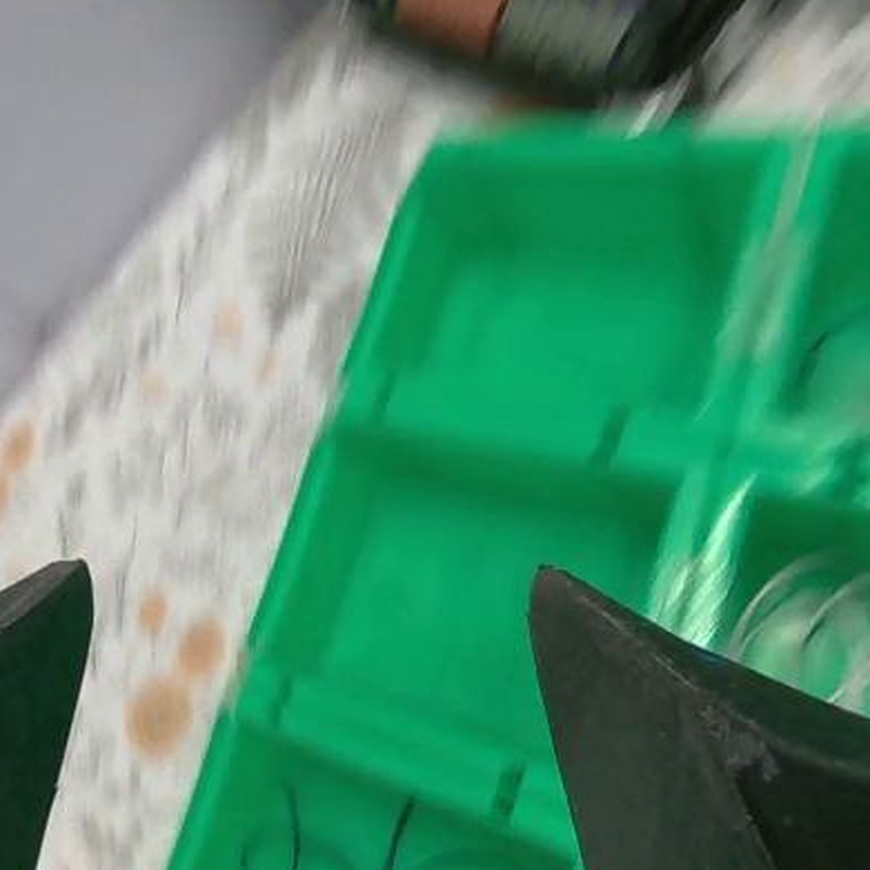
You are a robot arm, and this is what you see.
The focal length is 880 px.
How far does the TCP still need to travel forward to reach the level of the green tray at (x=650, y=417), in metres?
0.119 m
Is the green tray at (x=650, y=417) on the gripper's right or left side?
Right
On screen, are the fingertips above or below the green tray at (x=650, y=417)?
Below
